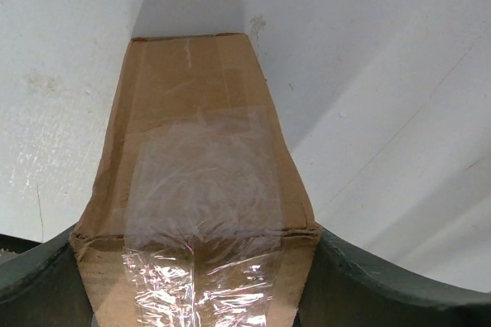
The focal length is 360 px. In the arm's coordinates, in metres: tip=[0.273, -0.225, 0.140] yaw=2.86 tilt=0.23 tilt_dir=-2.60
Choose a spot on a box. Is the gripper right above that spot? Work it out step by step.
Box: pixel (197, 233)
Spot straight below the gripper: (197, 220)
Gap right in the image ~ -0.004 m
Gap up in the image ~ 0.029 m (as if seen from straight overhead; perspective puts the point's pixel below the landing spot)
Image right, in the arm's axes = (cos(yaw), sin(yaw)) = (cos(2.86), sin(2.86)) = (-0.961, 0.278)
Image up, in the arm's axes = (-sin(yaw), cos(yaw)) = (-0.278, -0.961)
Move = gap right * image right + gap up * image up = -0.004 * (-0.961, 0.278) + 0.029 * (-0.278, -0.961) = (-0.004, -0.029) m
Goal = tip + move = (0.273, -0.225) + (-0.004, -0.029) = (0.269, -0.254) m
Length of the move = sqrt((-0.004)**2 + (-0.029)**2) = 0.029 m
Lined up (within 0.02 m)? 0.029 >= 0.02, so no
